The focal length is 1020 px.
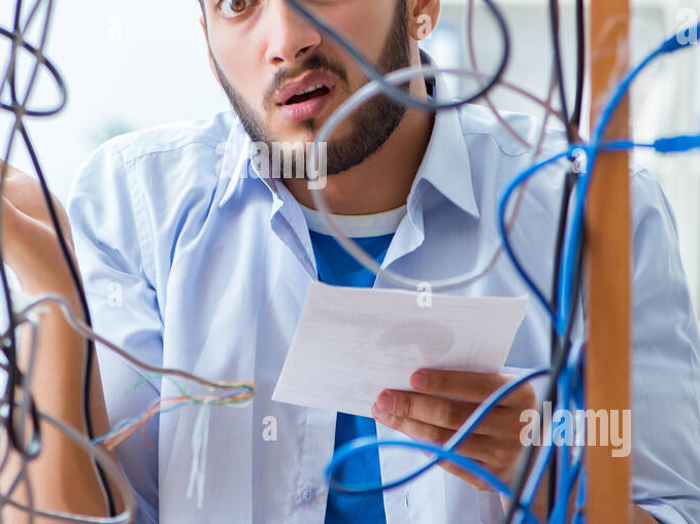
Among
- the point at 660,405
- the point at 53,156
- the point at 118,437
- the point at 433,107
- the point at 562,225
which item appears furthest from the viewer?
the point at 53,156

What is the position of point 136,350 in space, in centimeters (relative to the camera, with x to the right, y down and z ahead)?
(-26, 11, 123)

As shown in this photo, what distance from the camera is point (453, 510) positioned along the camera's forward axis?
1.16m

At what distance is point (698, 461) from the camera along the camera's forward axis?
1176 mm

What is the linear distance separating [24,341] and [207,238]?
0.30m

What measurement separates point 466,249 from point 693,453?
0.35 meters

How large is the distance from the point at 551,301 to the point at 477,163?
705 millimetres

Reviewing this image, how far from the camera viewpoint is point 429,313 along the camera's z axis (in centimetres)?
76

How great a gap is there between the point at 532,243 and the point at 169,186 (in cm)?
49

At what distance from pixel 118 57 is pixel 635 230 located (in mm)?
1781

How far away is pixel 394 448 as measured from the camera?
3.95ft

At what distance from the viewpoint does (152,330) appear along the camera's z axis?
1255 millimetres

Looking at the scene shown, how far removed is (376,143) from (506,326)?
0.60 m

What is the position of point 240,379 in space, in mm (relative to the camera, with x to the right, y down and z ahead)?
(-129, 138, 1203)

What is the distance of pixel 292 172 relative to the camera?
4.32 ft

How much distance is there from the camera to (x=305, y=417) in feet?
3.92

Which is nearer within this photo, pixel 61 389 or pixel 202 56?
pixel 61 389

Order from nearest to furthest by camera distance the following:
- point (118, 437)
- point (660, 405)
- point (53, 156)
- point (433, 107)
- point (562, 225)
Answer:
point (433, 107) → point (562, 225) → point (118, 437) → point (660, 405) → point (53, 156)

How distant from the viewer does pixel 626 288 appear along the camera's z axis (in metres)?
0.65

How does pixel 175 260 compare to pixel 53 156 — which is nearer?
pixel 175 260

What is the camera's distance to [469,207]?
51.7 inches

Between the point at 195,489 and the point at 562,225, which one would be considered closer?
the point at 562,225

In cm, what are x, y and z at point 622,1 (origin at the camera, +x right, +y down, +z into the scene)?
(17, -16, 64)
